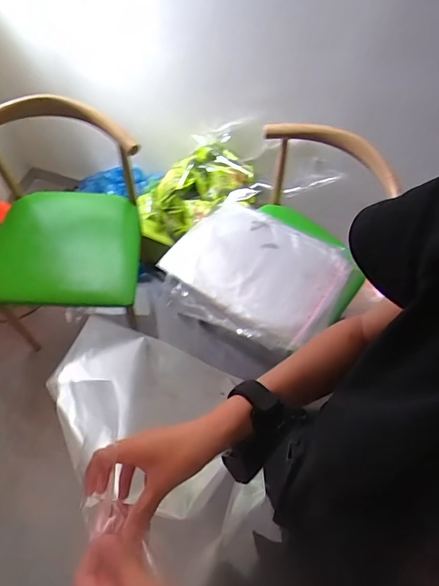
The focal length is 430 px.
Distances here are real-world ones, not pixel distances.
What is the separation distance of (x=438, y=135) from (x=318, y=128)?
0.385m

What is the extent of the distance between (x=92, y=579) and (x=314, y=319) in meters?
0.865

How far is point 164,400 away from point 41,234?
35.24 inches

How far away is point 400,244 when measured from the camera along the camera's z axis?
296 mm

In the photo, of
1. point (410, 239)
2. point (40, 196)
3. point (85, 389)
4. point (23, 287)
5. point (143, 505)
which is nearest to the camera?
point (410, 239)

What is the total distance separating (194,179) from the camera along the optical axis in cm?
137.9

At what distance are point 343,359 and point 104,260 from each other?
1.150 meters

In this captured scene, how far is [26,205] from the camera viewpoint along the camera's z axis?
1255 mm

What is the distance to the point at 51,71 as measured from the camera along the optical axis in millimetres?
1474

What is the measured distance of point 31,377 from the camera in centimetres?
161.4

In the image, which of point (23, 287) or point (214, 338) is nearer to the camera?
point (23, 287)

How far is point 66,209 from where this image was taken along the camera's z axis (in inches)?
51.32

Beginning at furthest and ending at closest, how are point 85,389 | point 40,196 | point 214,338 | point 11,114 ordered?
point 214,338
point 40,196
point 11,114
point 85,389

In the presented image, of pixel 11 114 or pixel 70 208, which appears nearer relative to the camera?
pixel 11 114

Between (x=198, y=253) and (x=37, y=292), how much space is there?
1.913 feet

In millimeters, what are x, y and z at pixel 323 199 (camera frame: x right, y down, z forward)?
(350, -316, 1444)

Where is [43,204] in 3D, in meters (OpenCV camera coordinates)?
(-0.520, -0.260, 1.270)

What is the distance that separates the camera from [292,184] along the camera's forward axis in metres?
1.523

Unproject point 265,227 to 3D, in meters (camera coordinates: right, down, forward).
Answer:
(0.140, -0.199, 1.299)

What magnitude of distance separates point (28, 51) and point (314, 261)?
1.147m

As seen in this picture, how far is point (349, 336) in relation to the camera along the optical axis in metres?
0.427

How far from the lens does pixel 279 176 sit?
4.150 ft

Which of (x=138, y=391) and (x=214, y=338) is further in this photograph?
(x=214, y=338)
